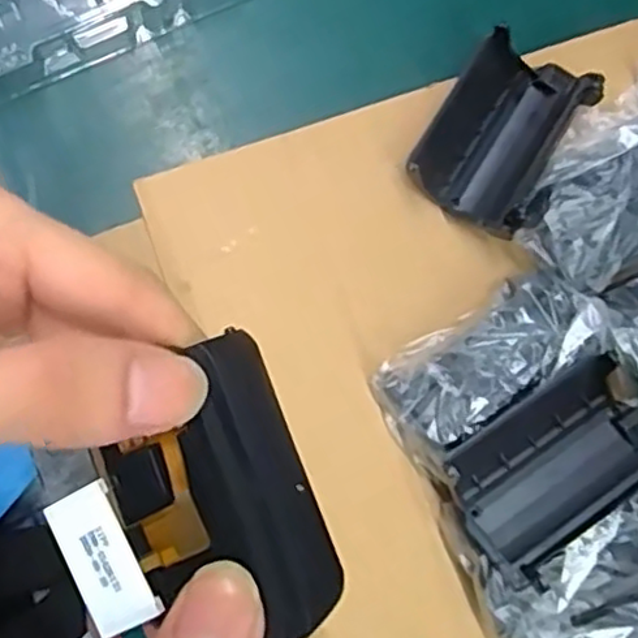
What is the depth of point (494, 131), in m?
0.285
